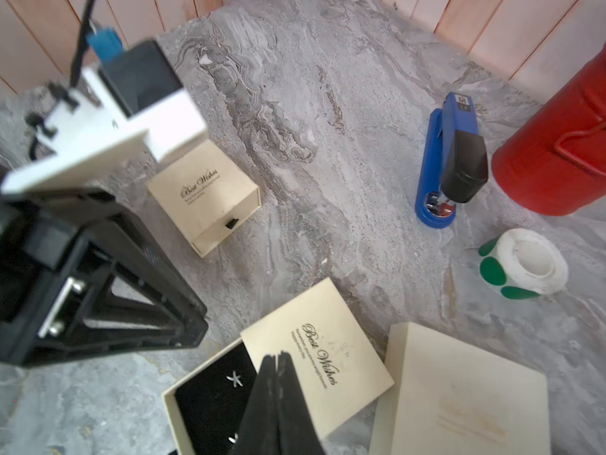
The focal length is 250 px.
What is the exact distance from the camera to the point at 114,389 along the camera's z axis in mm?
191

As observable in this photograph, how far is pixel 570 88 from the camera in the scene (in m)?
0.232

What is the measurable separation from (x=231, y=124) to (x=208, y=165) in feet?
0.320

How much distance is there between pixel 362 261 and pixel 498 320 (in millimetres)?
123

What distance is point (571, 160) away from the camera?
0.239 m

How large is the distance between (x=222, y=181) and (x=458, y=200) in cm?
21.6

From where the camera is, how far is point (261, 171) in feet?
0.947

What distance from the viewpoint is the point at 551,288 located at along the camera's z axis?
0.231m

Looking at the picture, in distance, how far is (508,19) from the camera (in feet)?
1.215

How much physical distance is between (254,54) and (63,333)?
403 mm

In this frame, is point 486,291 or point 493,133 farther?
point 493,133

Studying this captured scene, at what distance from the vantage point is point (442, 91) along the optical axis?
1.217 feet

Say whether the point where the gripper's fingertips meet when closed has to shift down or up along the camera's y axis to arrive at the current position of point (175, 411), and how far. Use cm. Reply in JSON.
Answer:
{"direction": "down", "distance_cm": 7.5}

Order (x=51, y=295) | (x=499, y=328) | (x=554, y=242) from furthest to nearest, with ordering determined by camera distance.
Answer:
(x=554, y=242)
(x=499, y=328)
(x=51, y=295)

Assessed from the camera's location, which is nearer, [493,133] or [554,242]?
[554,242]

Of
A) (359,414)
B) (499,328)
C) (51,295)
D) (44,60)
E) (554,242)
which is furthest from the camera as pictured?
(44,60)

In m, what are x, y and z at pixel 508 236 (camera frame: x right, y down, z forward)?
(0.182, 0.007, 0.248)

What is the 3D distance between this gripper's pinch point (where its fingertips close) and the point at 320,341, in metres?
0.097

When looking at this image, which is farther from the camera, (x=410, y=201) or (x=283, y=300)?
(x=410, y=201)

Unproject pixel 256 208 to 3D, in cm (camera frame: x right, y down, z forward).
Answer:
(-5.1, -1.9, 26.5)

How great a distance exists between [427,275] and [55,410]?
33.0 centimetres

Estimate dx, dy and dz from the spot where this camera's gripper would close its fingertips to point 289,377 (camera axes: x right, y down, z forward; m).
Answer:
(0.004, -0.006, -0.016)

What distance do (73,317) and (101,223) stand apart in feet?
0.130

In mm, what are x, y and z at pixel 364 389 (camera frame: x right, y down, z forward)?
(40, 102, 178)

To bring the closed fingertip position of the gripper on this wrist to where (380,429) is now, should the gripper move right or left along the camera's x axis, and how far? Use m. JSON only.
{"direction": "right", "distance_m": 0.063}

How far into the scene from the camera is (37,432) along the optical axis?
0.175 metres

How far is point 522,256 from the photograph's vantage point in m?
0.242
